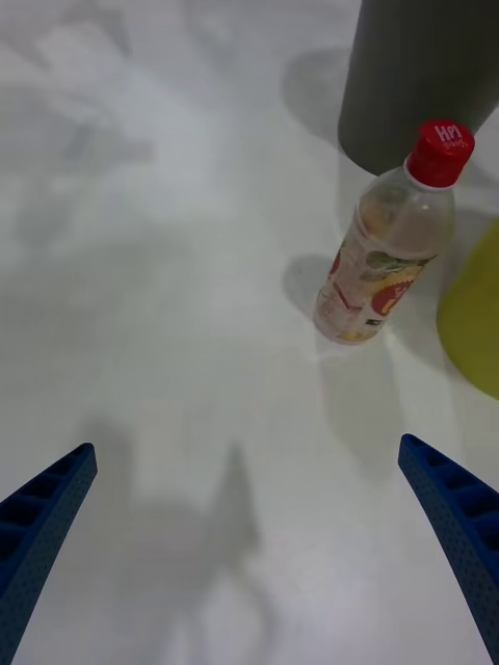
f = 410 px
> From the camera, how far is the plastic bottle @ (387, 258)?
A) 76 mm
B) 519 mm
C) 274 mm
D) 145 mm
C
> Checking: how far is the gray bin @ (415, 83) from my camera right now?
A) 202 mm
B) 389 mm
B
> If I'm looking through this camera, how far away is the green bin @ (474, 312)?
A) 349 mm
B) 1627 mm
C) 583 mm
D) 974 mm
A
